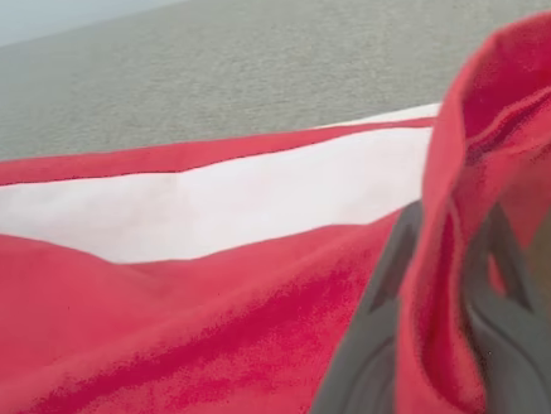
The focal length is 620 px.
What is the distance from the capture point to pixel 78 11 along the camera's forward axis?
0.662 metres

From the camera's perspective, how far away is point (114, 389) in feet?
0.656

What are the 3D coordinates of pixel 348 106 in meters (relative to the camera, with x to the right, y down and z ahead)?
(0.032, -0.045, 0.279)

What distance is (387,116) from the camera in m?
0.259

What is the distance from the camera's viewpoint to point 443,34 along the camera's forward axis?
28.6 centimetres

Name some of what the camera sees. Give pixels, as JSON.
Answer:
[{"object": "red cloth", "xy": [436, 330]}]

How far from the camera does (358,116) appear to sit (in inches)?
10.64

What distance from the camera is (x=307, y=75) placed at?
1.027 feet

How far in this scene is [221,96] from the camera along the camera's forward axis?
0.330 m

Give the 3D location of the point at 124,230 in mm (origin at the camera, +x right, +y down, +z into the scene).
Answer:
(-53, 8, 256)

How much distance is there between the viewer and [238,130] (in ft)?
0.976
